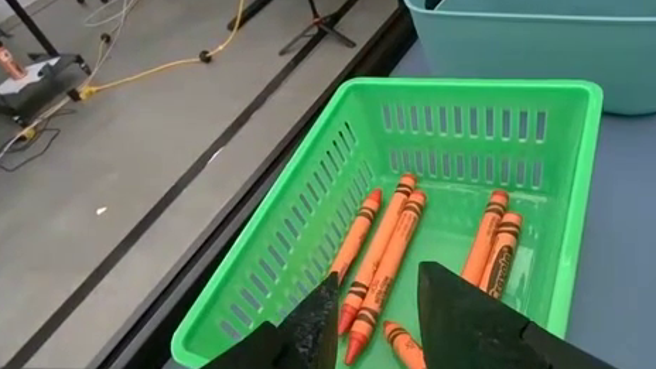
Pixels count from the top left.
Euclidean the point at [332, 50]–the green tray at pixel [291, 231] (centimetres)	196.2
depth of the green tray at pixel [291, 231] (centimetres)	19.5
the point at [388, 98] depth estimate (centimetres)	22.1
the point at [110, 96] camera range (centimetres)	240.6
closer to camera (the point at [301, 72] vs the point at [142, 28])	point at [301, 72]
closer one (the point at [453, 58], the point at [332, 50])	point at [453, 58]
the point at [453, 58] / the point at [608, 115] distance (centimetres)	8.7
